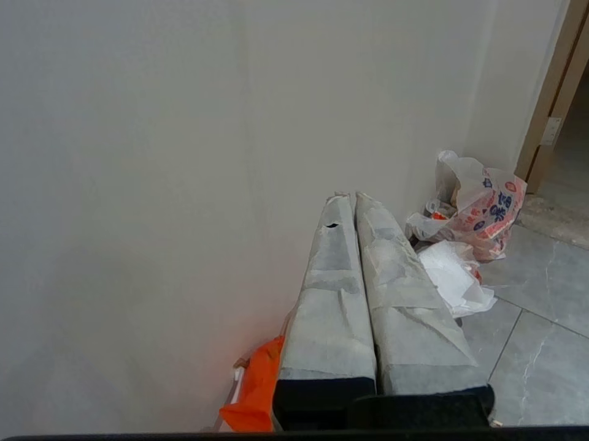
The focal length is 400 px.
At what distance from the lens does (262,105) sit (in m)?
0.52

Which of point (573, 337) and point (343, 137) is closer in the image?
point (343, 137)

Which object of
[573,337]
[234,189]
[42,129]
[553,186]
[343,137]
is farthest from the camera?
[553,186]

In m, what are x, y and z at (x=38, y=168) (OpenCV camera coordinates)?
(-0.212, -0.044, 0.344)

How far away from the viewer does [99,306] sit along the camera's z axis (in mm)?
441

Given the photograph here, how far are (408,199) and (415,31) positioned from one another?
457 mm

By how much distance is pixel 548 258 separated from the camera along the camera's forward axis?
3.911 ft

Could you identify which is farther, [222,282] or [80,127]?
[222,282]

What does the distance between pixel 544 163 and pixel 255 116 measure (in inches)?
49.79

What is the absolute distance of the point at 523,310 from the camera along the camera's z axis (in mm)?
1045

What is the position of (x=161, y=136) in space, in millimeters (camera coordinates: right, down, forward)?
(-137, -87, 423)

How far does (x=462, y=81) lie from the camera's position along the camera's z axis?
1065 mm

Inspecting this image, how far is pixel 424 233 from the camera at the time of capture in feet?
3.79

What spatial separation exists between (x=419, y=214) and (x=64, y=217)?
3.173 ft

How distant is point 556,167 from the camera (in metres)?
1.60

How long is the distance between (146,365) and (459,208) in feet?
2.97

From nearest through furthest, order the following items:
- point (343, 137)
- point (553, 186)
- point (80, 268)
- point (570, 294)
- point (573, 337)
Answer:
point (80, 268)
point (343, 137)
point (573, 337)
point (570, 294)
point (553, 186)

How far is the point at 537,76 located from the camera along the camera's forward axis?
1.07 metres

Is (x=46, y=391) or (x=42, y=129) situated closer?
(x=42, y=129)

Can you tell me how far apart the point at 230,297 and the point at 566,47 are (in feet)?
3.77

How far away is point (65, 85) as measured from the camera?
0.34 metres

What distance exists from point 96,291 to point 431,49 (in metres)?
0.79

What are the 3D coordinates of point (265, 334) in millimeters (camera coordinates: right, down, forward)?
(-53, 213, 746)
